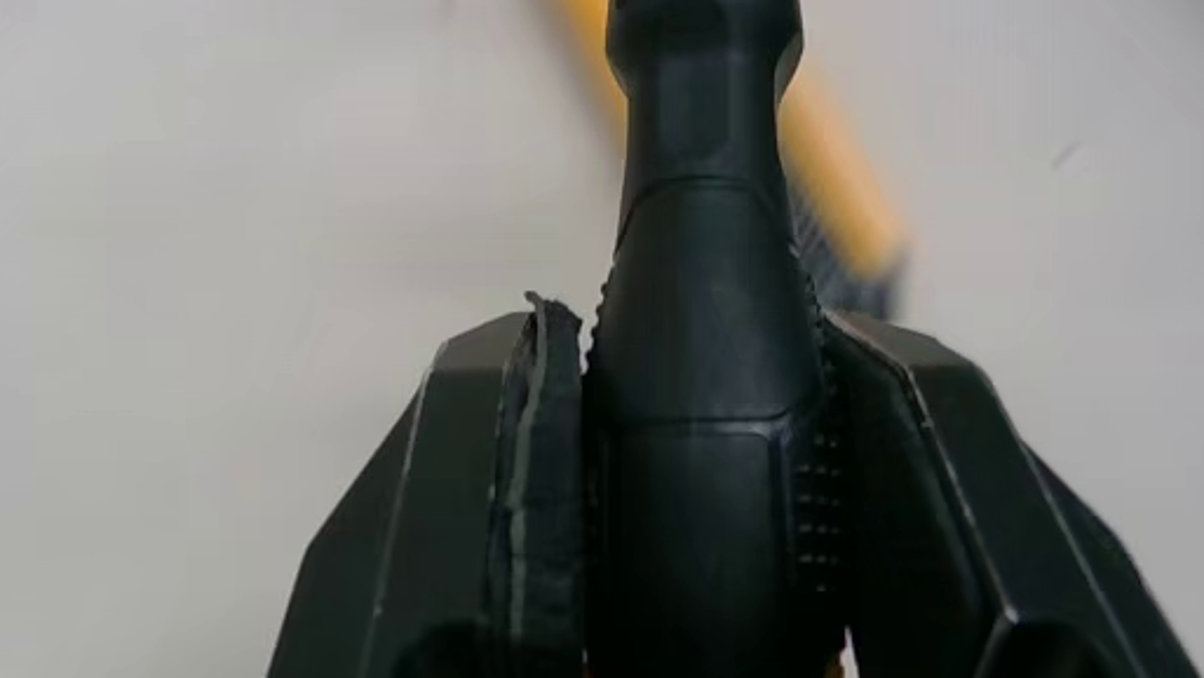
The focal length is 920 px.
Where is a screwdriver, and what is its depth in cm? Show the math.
Position in the image: (712, 404)
Endpoints: (591, 349), (819, 347)
Apparent size = sqrt((819 - 591)^2 + (349 - 347)^2) = 228 px
Actual size: about 2.0 cm
Depth = focal length * actual size / apparent size = 920 * 2.0 / 228 = 8.1 cm
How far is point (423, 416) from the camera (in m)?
0.07
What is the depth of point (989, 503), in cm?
6.2
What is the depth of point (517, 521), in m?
0.06
